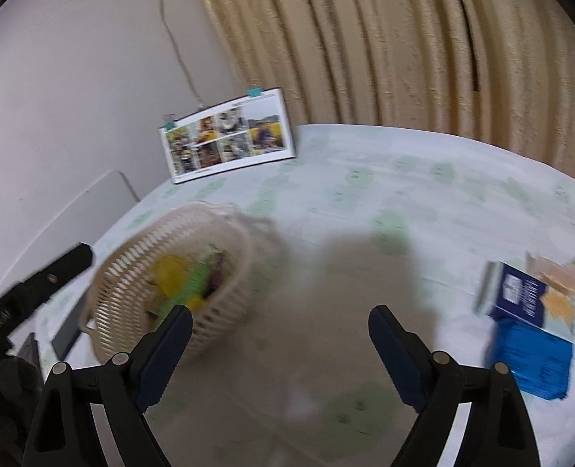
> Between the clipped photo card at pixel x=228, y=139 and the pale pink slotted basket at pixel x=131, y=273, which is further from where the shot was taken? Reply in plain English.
Measured from the camera, the farther of the pale pink slotted basket at pixel x=131, y=273 and the clipped photo card at pixel x=228, y=139 is the clipped photo card.
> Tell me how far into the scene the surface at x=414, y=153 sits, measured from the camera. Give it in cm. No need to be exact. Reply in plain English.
The depth of the surface at x=414, y=153 is 36 centimeters.
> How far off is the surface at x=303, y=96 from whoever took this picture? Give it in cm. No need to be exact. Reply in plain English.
The camera is separated from the surface at x=303, y=96 by 89 centimeters.
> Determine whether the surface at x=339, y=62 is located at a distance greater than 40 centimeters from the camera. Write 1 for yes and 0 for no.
1
